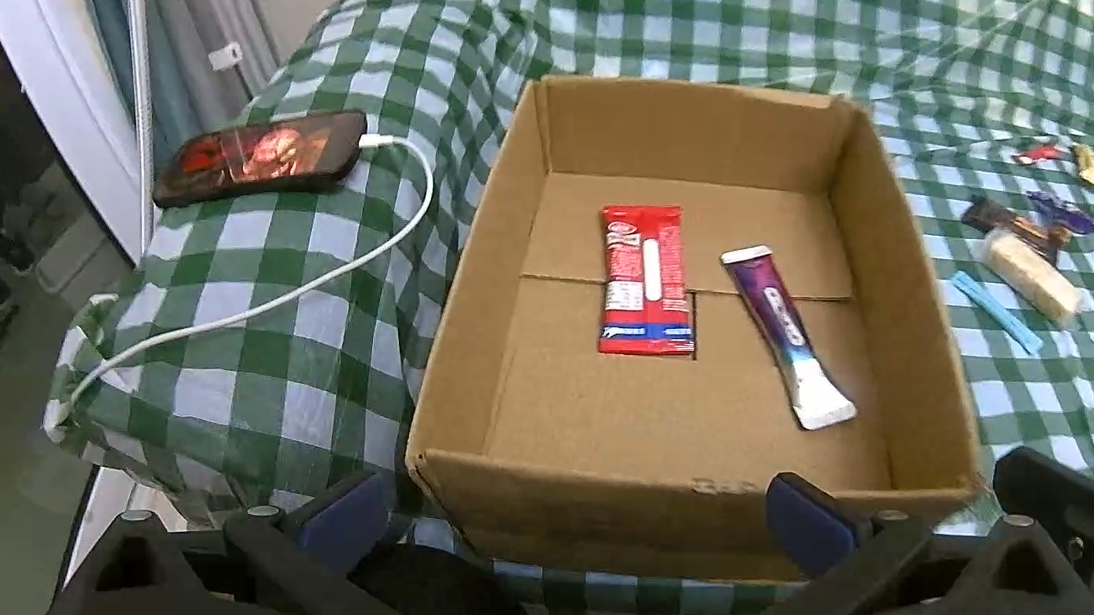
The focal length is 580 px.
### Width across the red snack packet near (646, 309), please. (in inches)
Close to 2.2 in.

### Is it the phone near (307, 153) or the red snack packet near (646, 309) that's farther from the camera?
The farther one is the red snack packet.

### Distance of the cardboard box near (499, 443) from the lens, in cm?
The depth is 36.2 cm.

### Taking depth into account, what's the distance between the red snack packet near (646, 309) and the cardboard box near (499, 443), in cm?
roughly 13.8 cm

